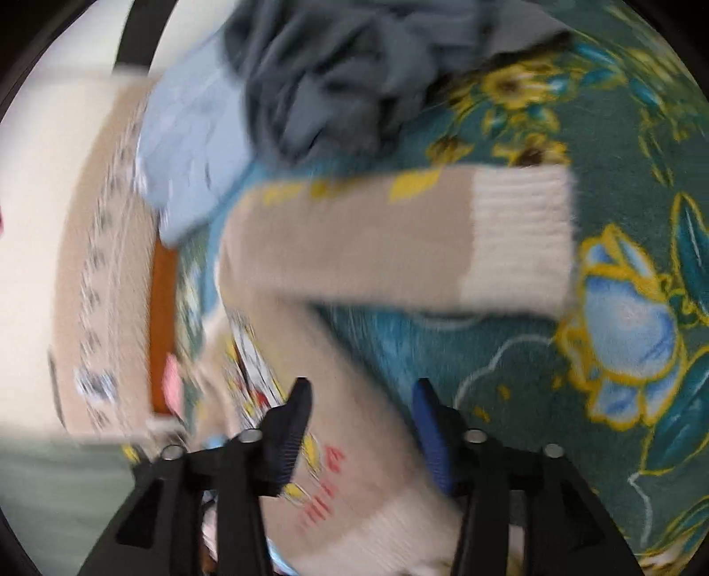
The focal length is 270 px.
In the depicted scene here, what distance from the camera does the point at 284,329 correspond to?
0.212 meters

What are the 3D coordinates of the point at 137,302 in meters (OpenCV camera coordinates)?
(-0.859, -0.036, 0.798)

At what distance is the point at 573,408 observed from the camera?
0.085 m

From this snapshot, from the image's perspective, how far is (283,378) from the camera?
0.686 ft

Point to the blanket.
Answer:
(621,132)

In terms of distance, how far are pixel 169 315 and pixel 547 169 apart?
1179mm

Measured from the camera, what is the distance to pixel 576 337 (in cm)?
8.7

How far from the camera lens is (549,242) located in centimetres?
8.9

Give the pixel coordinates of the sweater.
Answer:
[354, 398]

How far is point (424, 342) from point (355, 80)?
15.0cm

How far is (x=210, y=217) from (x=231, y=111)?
10.59 inches

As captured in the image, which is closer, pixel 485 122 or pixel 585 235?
pixel 585 235

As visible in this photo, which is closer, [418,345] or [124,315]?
[418,345]

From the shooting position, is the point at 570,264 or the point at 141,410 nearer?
the point at 570,264

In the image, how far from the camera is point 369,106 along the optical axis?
0.115 m

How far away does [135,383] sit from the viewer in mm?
769

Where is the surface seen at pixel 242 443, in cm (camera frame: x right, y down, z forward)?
(-3.6, 4.1, 7.2)

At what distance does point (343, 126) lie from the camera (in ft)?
0.390

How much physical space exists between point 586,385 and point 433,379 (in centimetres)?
8.0
